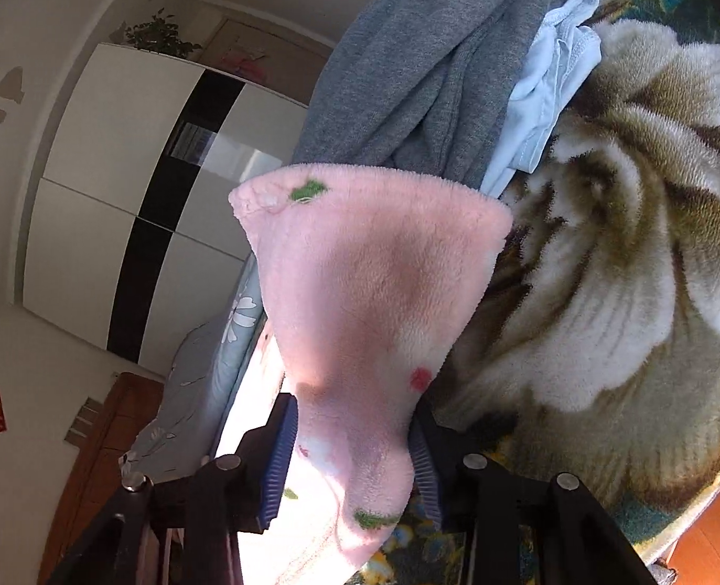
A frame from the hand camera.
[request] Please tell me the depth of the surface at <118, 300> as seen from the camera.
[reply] I'd estimate 174.3 centimeters.
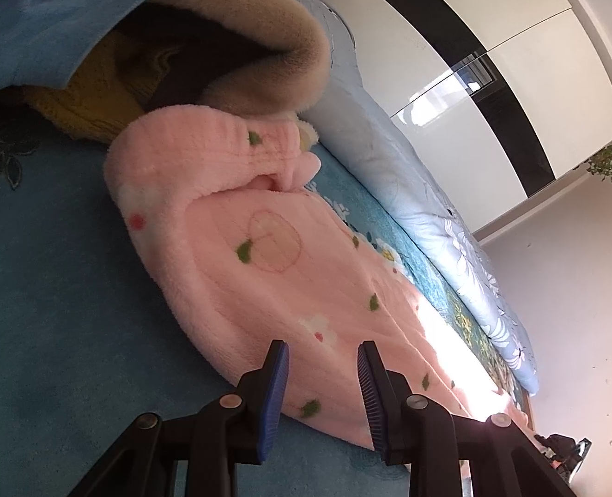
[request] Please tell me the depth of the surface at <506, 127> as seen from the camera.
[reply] I'd estimate 134.6 centimeters.
